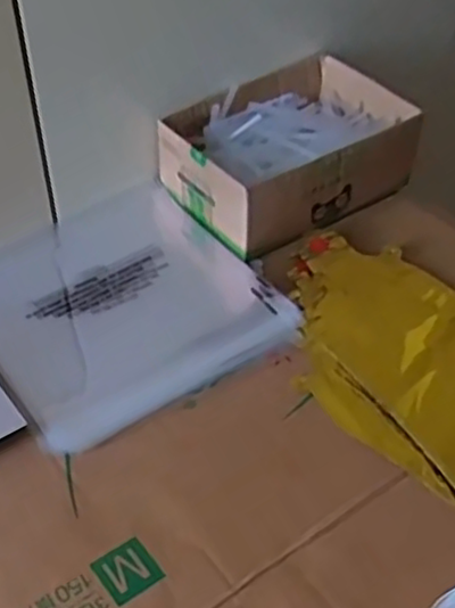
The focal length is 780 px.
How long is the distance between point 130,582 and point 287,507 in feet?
0.350

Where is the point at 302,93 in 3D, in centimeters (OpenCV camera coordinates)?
(6.8, -19.3, 76.5)

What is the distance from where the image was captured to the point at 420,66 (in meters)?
0.934

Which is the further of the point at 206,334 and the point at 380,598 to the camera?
the point at 206,334

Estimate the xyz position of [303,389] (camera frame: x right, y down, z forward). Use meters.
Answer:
(0.053, 0.061, 0.554)

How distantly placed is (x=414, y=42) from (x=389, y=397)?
0.525 meters

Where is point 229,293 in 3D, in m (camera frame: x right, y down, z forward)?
(0.001, -0.007, 0.619)

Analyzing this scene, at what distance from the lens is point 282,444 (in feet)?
1.689

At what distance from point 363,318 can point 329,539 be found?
19.5cm

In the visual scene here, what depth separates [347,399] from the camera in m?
0.550

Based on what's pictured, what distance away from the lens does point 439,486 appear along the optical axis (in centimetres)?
50.2

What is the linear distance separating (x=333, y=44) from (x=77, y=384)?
1.801ft

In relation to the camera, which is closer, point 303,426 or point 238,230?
point 303,426

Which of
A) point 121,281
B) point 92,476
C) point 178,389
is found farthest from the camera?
point 121,281

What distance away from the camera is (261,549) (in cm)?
45.7

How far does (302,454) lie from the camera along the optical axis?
510 millimetres

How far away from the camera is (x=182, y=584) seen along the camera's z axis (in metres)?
0.443

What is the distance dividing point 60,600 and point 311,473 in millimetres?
176

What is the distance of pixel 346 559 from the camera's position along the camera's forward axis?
454 mm

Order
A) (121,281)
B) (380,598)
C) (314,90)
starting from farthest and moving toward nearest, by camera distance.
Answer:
(314,90)
(121,281)
(380,598)

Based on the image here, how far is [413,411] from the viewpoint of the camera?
1.754ft

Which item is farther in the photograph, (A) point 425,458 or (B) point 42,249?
(B) point 42,249

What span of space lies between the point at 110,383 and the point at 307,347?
0.480 ft
